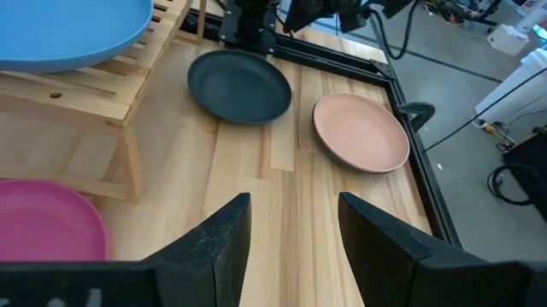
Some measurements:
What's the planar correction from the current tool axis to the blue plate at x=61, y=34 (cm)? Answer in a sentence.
Shift 20.6 centimetres left and 7.2 centimetres up.
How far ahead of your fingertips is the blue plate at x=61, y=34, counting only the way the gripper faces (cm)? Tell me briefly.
About 18.3 centimetres along the axis.
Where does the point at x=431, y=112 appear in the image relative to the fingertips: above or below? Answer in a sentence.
The point at x=431, y=112 appears above the fingertips in the image.
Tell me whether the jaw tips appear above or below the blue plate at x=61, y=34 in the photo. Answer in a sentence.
In the photo, the jaw tips are below the blue plate at x=61, y=34.
